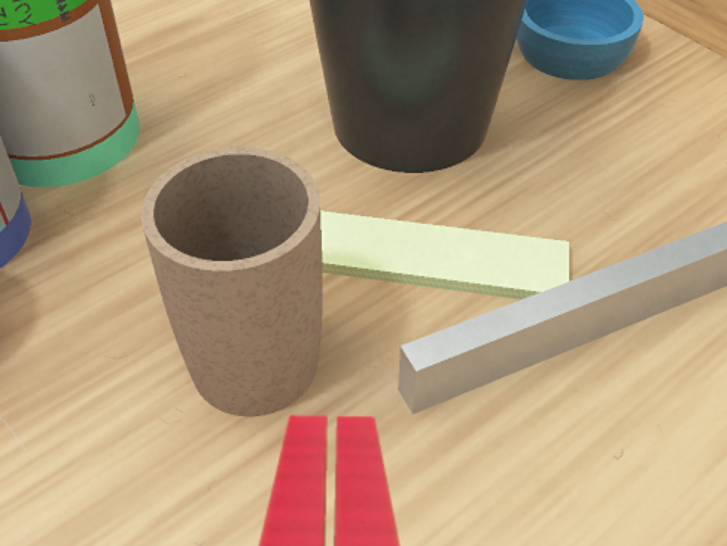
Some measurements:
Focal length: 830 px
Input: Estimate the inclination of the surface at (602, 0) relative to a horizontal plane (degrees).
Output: 87 deg
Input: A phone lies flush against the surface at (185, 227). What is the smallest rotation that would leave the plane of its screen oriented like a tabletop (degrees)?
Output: 89 deg
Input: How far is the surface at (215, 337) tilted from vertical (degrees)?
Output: 1 deg
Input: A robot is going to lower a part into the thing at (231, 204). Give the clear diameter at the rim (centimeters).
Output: 4.3 cm
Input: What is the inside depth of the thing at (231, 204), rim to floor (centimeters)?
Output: 7.1 cm
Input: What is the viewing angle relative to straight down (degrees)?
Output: 42 deg
